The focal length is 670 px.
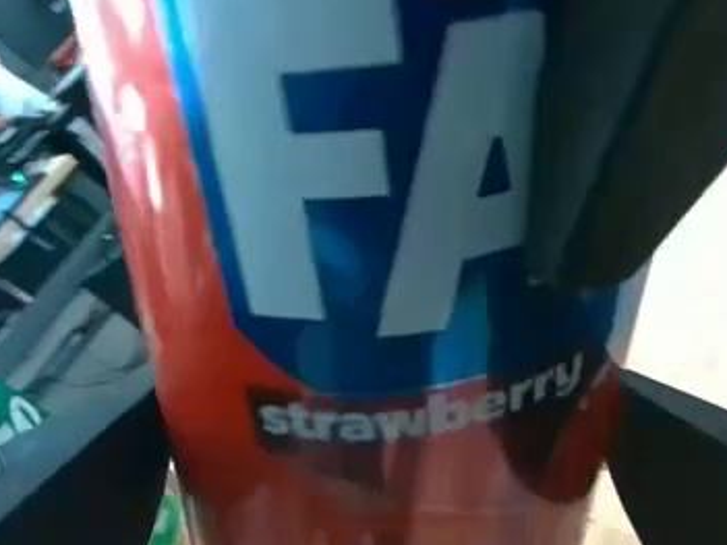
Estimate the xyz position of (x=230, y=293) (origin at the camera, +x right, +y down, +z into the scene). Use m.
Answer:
(-0.013, 0.002, 0.063)

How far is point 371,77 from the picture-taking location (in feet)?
0.162

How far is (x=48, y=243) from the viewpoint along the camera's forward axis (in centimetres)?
269.3

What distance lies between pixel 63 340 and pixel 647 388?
3020 millimetres

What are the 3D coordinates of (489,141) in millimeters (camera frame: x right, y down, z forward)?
(10, -10, 53)

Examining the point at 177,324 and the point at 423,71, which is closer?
the point at 423,71

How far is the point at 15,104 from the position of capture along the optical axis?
10.453 ft

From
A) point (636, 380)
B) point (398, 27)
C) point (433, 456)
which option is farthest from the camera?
point (636, 380)

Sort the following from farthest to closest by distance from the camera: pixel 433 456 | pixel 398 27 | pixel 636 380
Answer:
pixel 636 380 > pixel 433 456 > pixel 398 27

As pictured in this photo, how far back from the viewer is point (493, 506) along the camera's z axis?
0.074 meters

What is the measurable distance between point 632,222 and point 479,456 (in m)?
0.029

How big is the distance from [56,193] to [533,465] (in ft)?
9.642

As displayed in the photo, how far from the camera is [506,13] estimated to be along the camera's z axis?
48 millimetres

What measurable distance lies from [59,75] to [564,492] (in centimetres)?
346.2

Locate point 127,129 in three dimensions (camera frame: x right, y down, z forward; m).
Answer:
(-0.022, -0.013, 0.061)

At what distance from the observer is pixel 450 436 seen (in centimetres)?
6.8

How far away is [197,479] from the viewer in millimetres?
82

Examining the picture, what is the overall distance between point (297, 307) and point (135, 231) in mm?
21

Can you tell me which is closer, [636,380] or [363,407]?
[363,407]

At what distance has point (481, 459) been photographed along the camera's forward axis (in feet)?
0.231

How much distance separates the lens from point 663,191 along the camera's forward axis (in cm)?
5.3

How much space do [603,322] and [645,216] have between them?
0.061 ft

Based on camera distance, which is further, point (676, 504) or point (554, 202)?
point (676, 504)
